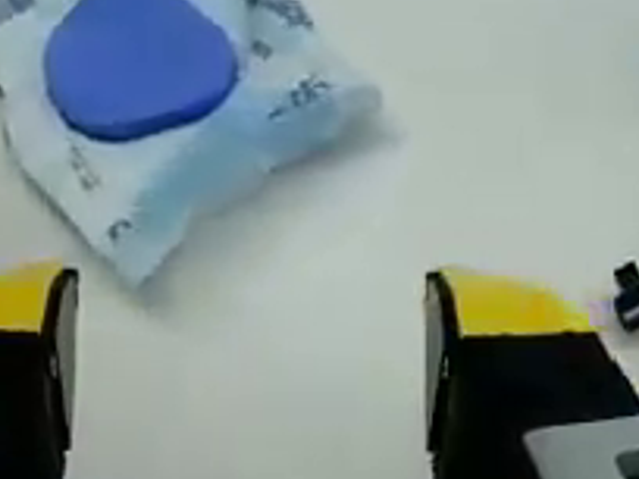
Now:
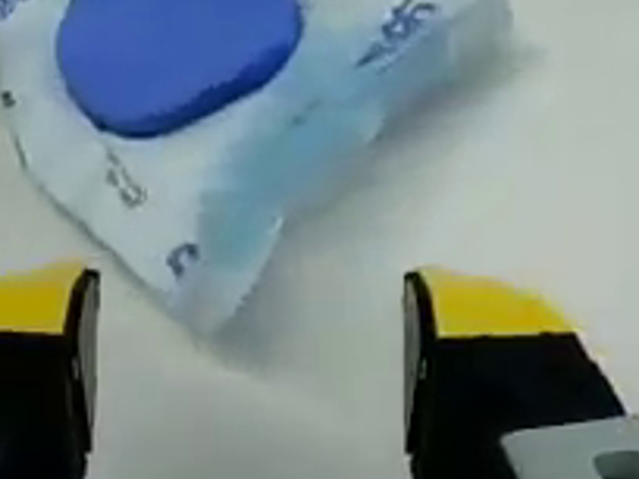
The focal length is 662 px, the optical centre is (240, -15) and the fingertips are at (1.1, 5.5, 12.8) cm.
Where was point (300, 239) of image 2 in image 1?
[204, 231]
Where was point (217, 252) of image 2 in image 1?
[145, 230]
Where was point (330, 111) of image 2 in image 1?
[242, 146]
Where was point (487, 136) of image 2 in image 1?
[350, 185]
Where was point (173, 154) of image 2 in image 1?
[124, 157]
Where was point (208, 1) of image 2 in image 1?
[168, 46]
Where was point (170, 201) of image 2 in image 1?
[117, 190]
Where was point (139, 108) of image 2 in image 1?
[103, 117]
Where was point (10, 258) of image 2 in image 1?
out of view
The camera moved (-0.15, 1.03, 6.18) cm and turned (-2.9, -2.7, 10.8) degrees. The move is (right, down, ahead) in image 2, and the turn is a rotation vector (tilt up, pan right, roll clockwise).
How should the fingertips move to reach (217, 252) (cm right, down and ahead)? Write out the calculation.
Match in image 1: (145, 230)
Lens distortion: too large to triangulate
Estimated depth ≈ 13.3 cm
Right of the camera ≈ -0.5 cm
Down from the camera ≈ 5.7 cm
Offset = (right, down, depth) − fingertips = (-0.5, 5.7, 13.3) − (1.1, 5.5, 12.8) = (-1.6, 0.2, 0.5) cm
Between the fingers? maybe
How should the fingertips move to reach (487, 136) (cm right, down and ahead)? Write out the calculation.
Match in image 1: (350, 185)
Lens distortion: too large to triangulate
Estimated depth ≈ 14.0 cm
Right of the camera ≈ 5.6 cm
Down from the camera ≈ 3.4 cm
Offset = (right, down, depth) − fingertips = (5.6, 3.4, 14.0) − (1.1, 5.5, 12.8) = (4.5, -2.1, 1.2) cm
Between the fingers? no
